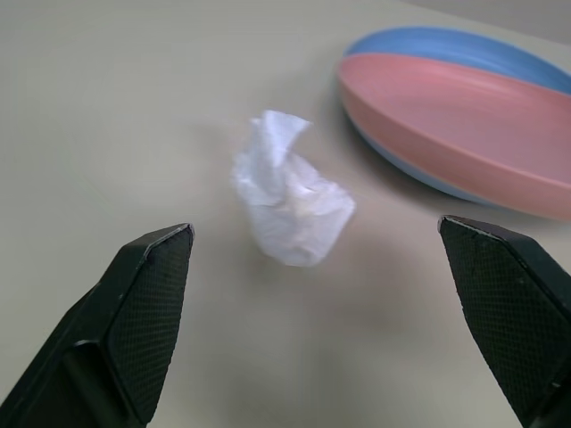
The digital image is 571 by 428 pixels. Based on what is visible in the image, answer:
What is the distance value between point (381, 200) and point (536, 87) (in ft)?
0.673

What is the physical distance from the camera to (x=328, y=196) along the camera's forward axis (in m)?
0.154

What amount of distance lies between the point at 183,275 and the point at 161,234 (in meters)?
0.014

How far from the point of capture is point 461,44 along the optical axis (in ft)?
0.972

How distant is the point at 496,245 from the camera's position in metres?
0.074

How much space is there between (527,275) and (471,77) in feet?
0.960

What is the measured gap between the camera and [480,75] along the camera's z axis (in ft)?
0.981

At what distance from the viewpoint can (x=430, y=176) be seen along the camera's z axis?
16.7 cm

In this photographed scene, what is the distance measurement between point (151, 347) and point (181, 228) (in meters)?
0.033

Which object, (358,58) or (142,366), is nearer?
(142,366)

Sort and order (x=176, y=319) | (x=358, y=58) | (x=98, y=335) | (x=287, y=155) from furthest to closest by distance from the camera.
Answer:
(x=358, y=58)
(x=287, y=155)
(x=176, y=319)
(x=98, y=335)

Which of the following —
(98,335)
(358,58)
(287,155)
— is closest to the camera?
(98,335)

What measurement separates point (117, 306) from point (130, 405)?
18 mm

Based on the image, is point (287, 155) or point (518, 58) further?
point (518, 58)

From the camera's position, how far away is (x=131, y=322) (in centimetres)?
6.3

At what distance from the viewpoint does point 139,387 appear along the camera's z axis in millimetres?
65

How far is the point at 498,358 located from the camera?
73mm

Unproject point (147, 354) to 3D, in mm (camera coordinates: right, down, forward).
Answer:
(-26, 28, 68)

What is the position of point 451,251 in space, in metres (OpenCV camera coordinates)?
(0.046, 0.010, 0.094)

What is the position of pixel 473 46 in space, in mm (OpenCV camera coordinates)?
(164, -142, 297)

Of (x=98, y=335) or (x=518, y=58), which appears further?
(x=518, y=58)

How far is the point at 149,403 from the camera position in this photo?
68 mm
